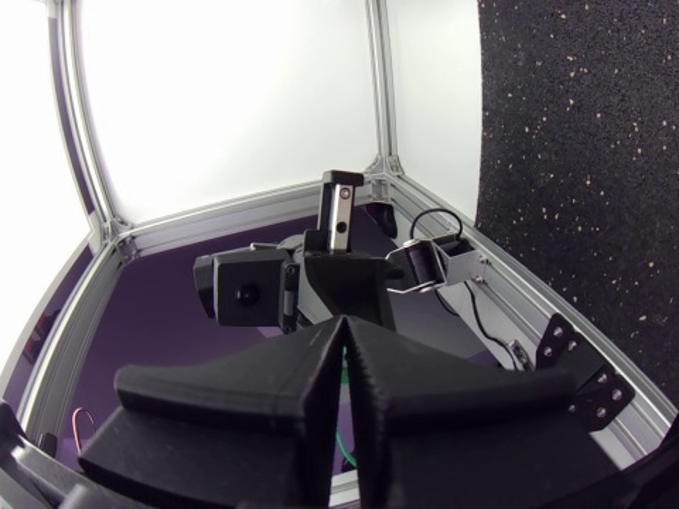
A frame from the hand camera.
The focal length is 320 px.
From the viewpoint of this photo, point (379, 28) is 62 centimeters away.
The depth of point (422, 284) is 44 centimeters.
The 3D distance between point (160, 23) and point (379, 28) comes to 52 centimeters.
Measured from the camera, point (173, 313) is 171 centimeters away.
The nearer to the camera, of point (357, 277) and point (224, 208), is point (357, 277).
